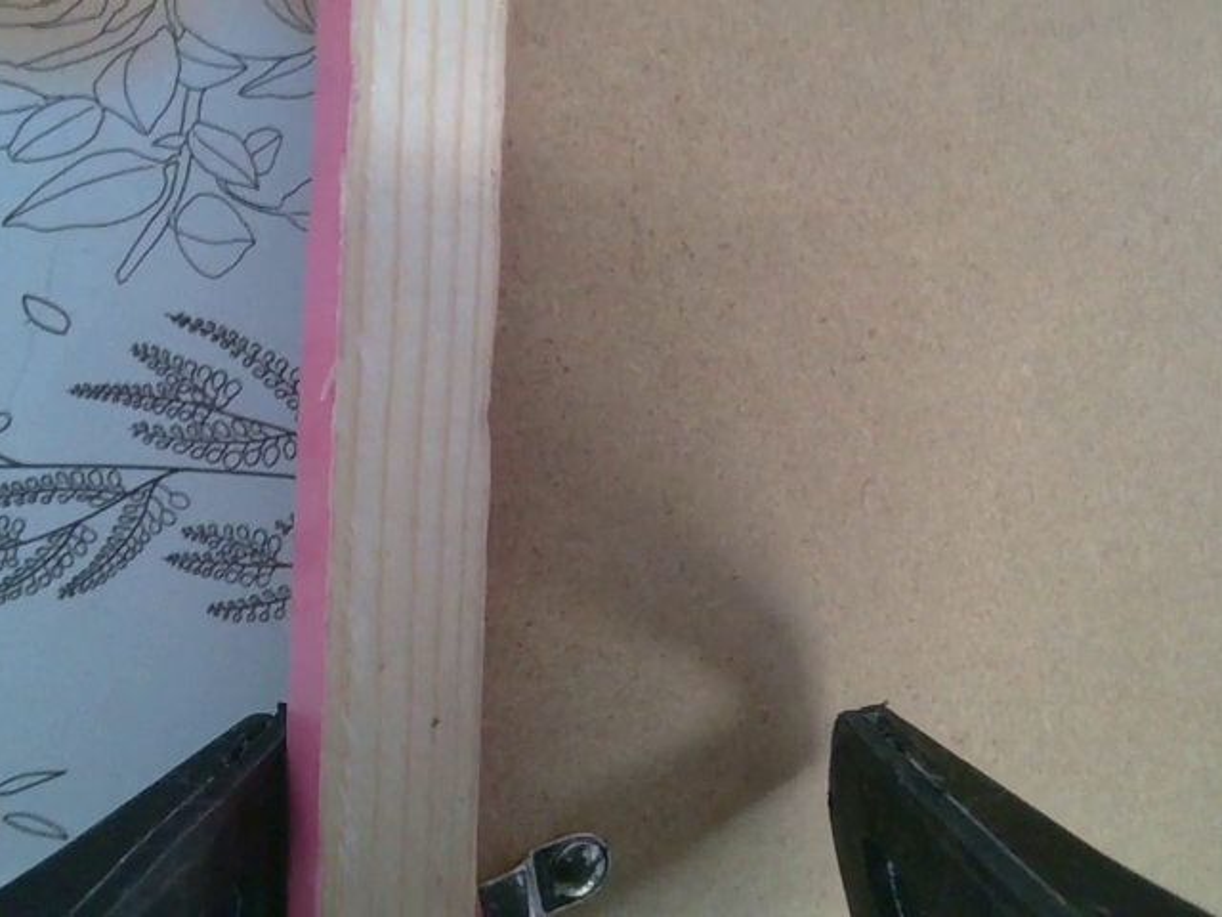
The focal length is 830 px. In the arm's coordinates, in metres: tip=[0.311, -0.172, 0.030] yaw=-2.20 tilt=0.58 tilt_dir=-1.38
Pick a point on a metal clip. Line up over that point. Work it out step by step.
Metal clip: pixel (550, 877)
Where the gripper would land: (532, 724)
Error right in the picture ~ 0.003 m
Error up in the picture ~ -0.020 m
Picture right, in the arm's axes = (cos(yaw), sin(yaw)) = (cos(-2.20), sin(-2.20)) = (-0.589, -0.808)
Picture up, in the arm's axes = (-sin(yaw), cos(yaw)) = (0.808, -0.589)
Move = error right * picture right + error up * picture up = 0.003 * (-0.589, -0.808) + (-0.020) * (0.808, -0.589) = (-0.018, 0.009) m
Goal = tip + move = (0.311, -0.172) + (-0.018, 0.009) = (0.293, -0.163) m
Distance to move = sqrt((-0.018)**2 + 0.009**2) = 0.02012 m
Lined up before moving (within 0.02 m)? 0.02012 >= 0.02, so no
